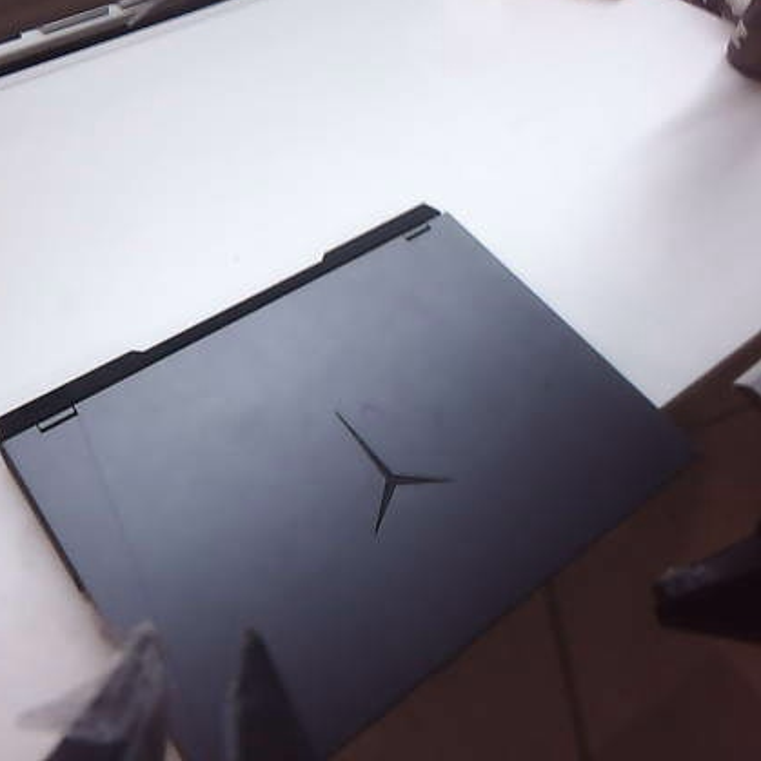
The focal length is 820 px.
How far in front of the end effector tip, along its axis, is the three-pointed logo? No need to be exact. The three-pointed logo is 33 centimetres ahead.
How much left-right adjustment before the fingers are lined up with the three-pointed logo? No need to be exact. Approximately 7 centimetres right.
